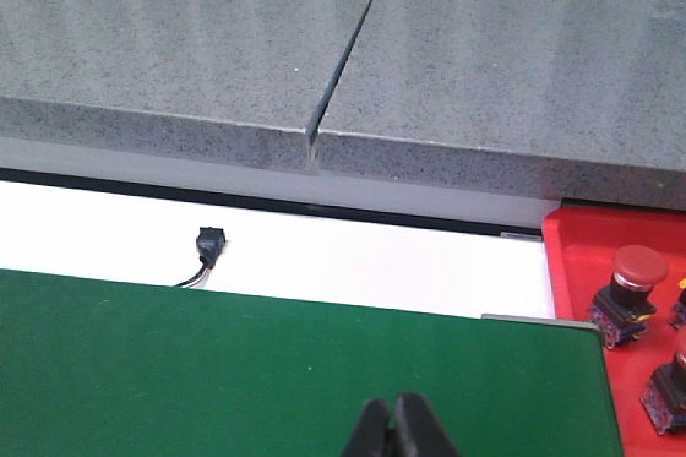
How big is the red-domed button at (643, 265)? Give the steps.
Physical size ≈ 3.5 cm
Opposite edges: (614, 265), (667, 265)
Apparent size = 667 − 614 = 53 px
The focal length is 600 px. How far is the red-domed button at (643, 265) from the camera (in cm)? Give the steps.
Depth = focal length × physical size / apparent size = 600 × 3.5 / 53 = 39.6 cm
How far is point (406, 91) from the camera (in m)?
0.56
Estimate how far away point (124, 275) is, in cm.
50.2
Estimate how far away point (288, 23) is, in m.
0.65
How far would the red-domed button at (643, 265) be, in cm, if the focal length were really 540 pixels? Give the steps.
Depth = focal length × physical size / apparent size = 540 × 3.5 / 53 = 35.7 cm
